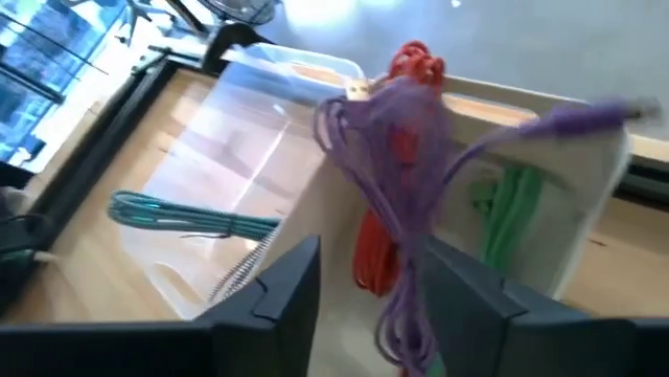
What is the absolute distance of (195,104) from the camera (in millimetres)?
443

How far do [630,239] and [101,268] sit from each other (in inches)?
19.30

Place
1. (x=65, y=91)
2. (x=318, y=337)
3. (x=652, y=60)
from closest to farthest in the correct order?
(x=318, y=337) → (x=652, y=60) → (x=65, y=91)

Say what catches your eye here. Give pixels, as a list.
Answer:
- red cable (371, 246)
- purple USB cable (392, 137)

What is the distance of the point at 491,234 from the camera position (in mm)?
204

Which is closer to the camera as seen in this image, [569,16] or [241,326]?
[241,326]

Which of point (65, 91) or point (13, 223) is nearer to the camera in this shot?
point (13, 223)

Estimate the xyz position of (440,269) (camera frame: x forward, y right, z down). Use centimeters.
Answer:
(8.4, 2.5, 2.0)

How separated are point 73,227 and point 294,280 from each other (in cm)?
51.5

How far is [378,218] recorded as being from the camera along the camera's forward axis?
0.206 metres

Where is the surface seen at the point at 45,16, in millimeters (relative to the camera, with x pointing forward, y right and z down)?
(2684, -2366, -1377)

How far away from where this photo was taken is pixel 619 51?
3.537 feet

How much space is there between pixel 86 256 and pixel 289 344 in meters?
0.463

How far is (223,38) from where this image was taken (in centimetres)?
41.3

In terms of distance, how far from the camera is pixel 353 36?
65.49 inches

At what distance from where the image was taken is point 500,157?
0.227 meters

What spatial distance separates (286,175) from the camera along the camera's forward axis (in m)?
0.324

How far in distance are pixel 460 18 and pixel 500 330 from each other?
1.622 metres
